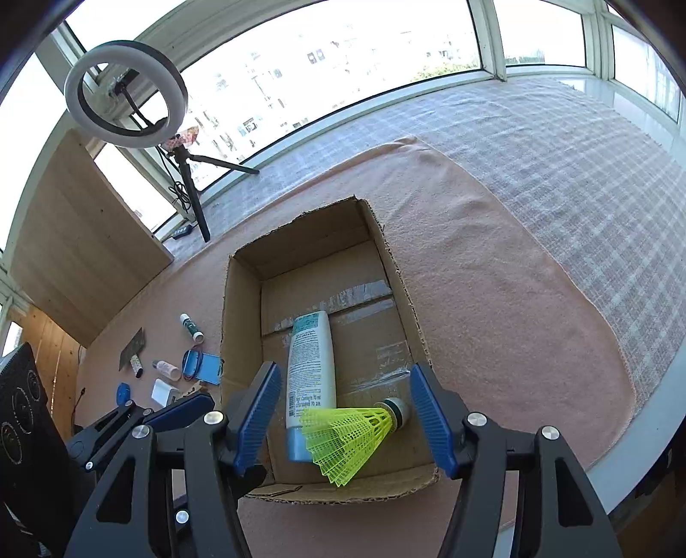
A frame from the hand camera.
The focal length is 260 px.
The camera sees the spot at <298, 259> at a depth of 310 mm.
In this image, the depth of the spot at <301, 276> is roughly 310 mm.
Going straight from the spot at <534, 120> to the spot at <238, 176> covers 657 mm.
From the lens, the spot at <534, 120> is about 331 mm away.
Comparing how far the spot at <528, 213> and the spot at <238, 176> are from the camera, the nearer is the spot at <528, 213>.
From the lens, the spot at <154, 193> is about 475 mm away.
